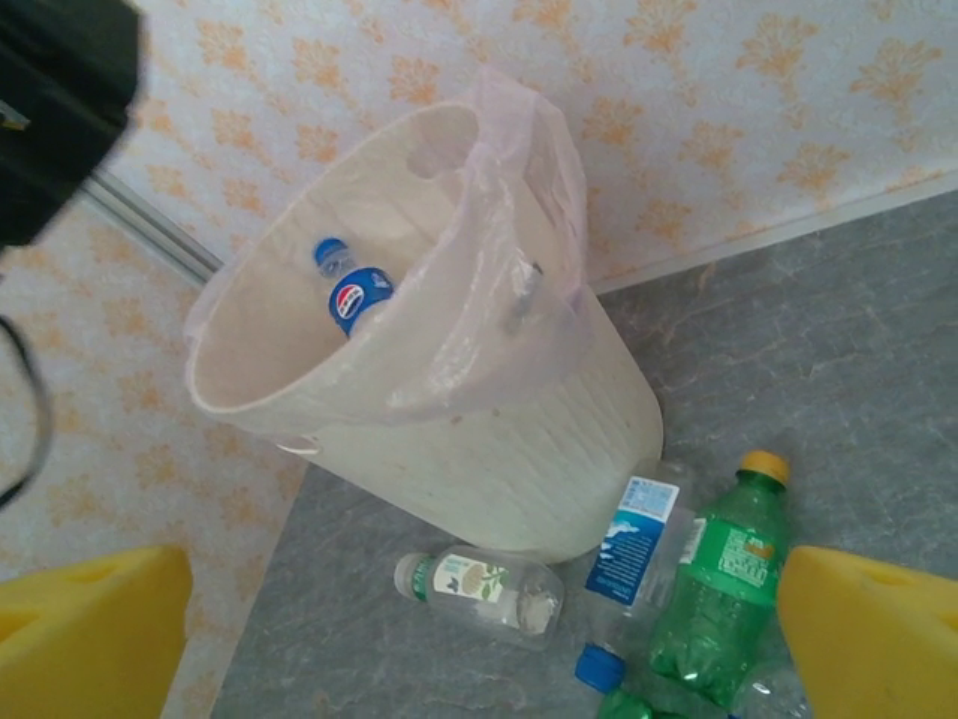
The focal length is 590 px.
The arm nudges the green bottle at (x=719, y=599) directly toward the blue-labelled bottle at (x=354, y=292). In which image direction does the green bottle at (x=719, y=599) move, left or right?
A. right
B. left
B

Suppose a caption reads 'the green bottle at (x=719, y=599) appears on the right side of the blue-labelled bottle at (x=354, y=292)'. Is the caption in error?
A. no
B. yes
A

